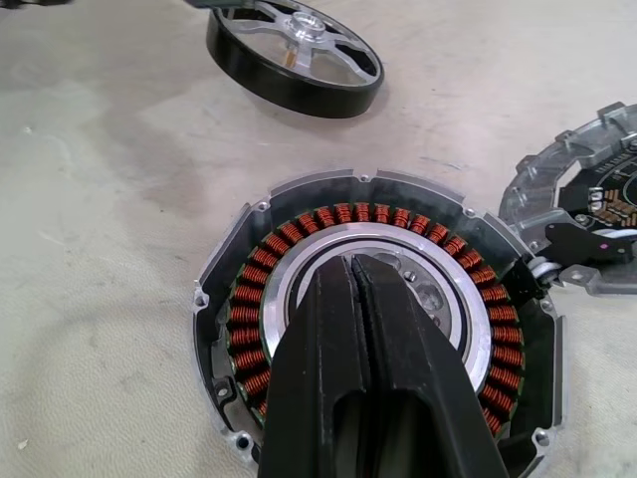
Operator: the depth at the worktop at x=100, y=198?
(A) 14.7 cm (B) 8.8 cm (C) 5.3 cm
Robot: (A)
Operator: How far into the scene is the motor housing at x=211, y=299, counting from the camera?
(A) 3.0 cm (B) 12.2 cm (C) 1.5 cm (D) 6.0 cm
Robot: (B)
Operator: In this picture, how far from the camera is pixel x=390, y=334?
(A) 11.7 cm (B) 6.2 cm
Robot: (B)
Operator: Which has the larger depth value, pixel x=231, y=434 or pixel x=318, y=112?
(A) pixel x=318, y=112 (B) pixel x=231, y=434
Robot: (A)
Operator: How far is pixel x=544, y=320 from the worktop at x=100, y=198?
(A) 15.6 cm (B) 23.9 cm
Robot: (A)
